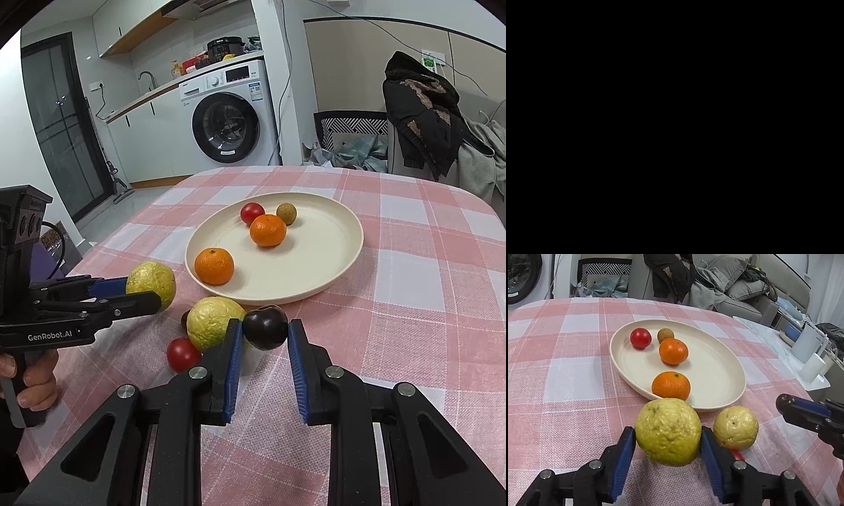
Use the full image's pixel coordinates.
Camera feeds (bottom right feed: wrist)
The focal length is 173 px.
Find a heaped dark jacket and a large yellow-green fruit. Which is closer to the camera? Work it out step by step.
Heaped dark jacket: at (670, 258), depth ≈ 80.7 cm
Large yellow-green fruit: at (667, 431), depth ≈ 10.3 cm
Depths: 10.3 < 80.7
Closer to the camera: large yellow-green fruit
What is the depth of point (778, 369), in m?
0.362
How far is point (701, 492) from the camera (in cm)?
13.4
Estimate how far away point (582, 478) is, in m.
0.067
